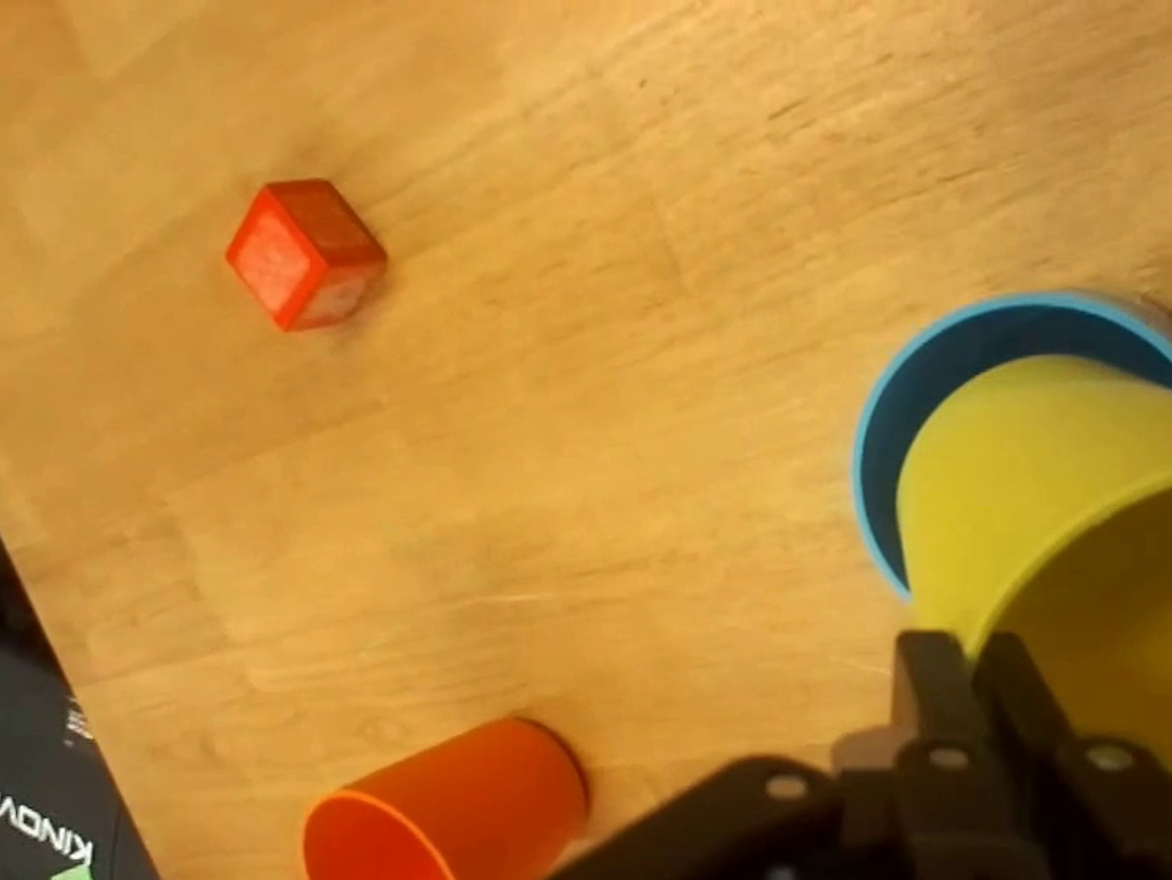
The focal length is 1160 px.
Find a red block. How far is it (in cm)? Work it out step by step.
Pixel: (307, 258)
Endpoints: (253, 293), (353, 214)
Size in pixels = √((353 - 253)² + (293 - 214)²) = 127 px
Real size ≈ 4.4 cm
Distance = focal length · real size / size in pixels = 1160 · 4.4 / 127 = 40.2 cm
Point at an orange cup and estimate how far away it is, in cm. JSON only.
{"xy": [448, 828], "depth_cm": 38.2}
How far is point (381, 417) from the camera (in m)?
0.437
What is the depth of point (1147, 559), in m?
0.218
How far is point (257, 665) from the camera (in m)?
0.525
